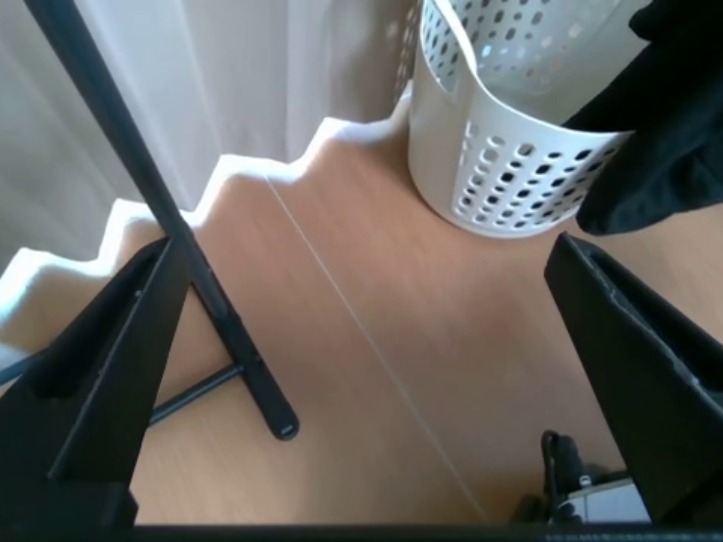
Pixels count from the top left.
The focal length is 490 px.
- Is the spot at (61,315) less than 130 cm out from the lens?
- yep
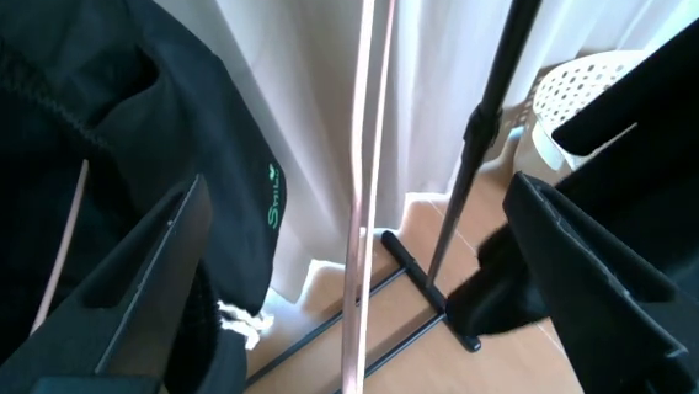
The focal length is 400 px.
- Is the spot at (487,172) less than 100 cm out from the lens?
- nope
